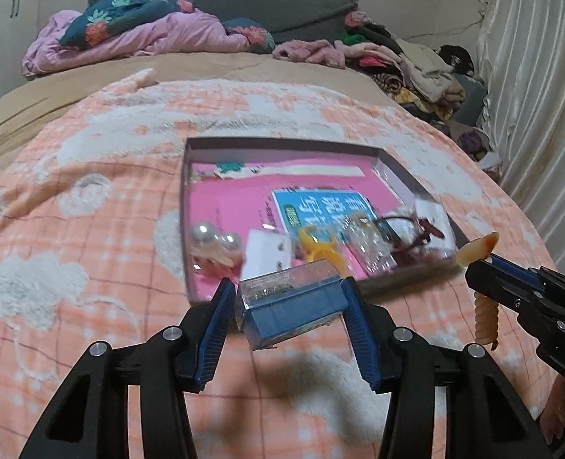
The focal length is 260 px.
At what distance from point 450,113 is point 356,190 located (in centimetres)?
176.5

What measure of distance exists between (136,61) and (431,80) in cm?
174.5

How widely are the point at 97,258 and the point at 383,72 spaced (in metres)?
1.747

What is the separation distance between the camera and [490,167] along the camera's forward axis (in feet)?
3.784

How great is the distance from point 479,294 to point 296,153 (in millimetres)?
296

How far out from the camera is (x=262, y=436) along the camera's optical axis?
0.424ft

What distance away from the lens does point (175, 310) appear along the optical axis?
0.179m

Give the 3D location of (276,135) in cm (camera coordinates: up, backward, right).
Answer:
(15.9, -42.1, -1.0)

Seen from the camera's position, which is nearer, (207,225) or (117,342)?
(117,342)

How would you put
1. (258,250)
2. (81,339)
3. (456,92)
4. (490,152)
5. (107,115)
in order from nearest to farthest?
1. (81,339)
2. (258,250)
3. (107,115)
4. (490,152)
5. (456,92)

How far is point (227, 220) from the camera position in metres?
0.255

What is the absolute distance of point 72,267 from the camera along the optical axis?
17.5 cm

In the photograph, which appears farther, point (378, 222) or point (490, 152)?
point (490, 152)

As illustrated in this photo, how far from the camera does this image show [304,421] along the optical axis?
5.55 inches

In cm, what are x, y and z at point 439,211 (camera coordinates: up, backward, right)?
(1.9, -25.5, 17.8)

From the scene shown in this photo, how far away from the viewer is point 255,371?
0.528 feet

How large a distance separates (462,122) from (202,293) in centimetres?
205.5

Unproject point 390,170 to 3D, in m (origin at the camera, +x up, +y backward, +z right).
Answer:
(0.092, -0.379, 0.170)

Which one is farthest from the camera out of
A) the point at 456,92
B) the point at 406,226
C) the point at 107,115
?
the point at 456,92

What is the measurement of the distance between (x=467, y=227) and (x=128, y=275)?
17.68 inches

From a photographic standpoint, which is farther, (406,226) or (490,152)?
(490,152)

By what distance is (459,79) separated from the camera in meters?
1.391

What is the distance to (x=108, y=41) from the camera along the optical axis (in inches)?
32.71
